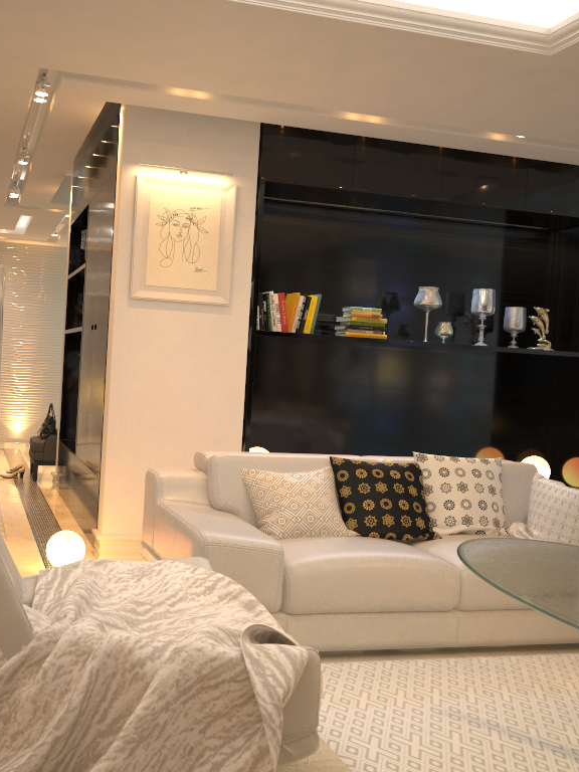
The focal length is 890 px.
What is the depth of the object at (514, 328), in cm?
636.2
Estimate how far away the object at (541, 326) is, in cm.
613.6
